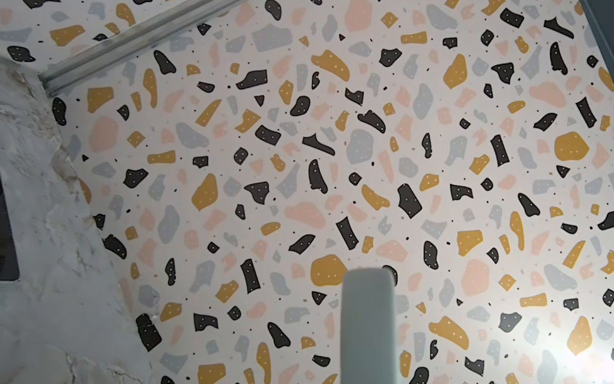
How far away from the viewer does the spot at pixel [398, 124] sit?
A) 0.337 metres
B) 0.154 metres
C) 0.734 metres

C)

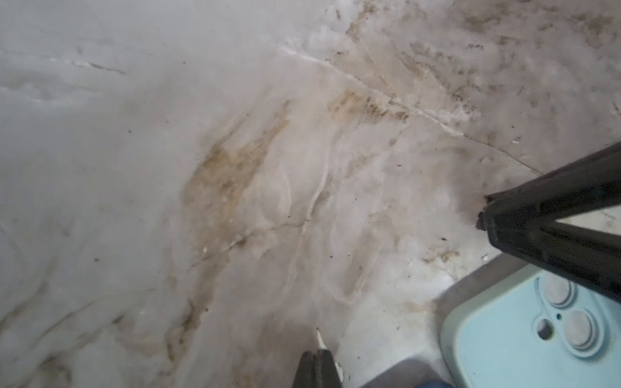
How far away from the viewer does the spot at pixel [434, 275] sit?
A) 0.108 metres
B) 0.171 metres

A)

